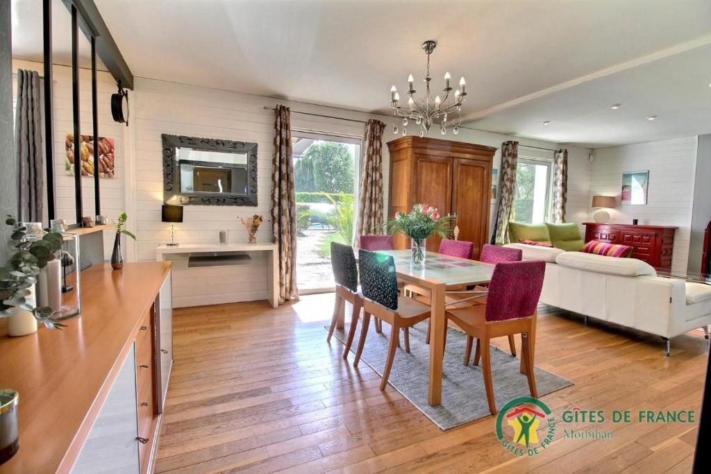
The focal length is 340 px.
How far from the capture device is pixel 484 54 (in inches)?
119

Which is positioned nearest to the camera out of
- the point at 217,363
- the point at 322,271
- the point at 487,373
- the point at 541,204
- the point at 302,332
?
the point at 487,373

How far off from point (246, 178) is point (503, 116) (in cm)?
371

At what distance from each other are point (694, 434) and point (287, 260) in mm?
3835

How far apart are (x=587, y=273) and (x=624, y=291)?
345 mm

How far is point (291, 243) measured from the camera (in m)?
4.47

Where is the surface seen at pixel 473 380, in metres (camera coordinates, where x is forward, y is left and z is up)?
(2.51, -0.87, -1.05)

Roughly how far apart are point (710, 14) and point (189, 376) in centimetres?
440

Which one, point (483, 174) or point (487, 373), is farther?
point (483, 174)

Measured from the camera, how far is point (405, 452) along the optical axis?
1.77m

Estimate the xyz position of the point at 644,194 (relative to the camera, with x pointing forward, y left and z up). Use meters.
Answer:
(6.40, -5.40, 0.79)

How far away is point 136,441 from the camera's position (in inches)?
48.3

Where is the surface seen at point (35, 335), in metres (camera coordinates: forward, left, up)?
(1.12, 1.05, -0.32)

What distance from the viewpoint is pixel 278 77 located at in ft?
12.0

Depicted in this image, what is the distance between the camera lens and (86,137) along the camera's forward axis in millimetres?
2857

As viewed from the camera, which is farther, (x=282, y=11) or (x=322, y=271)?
(x=322, y=271)

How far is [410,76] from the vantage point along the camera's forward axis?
8.48 feet

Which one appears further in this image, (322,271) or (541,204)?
(541,204)

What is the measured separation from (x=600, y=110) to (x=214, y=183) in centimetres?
505

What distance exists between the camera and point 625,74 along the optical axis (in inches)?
129

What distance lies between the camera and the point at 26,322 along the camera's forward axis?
1.12 meters

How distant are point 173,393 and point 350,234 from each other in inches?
127

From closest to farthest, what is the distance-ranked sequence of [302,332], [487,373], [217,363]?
[487,373] → [217,363] → [302,332]
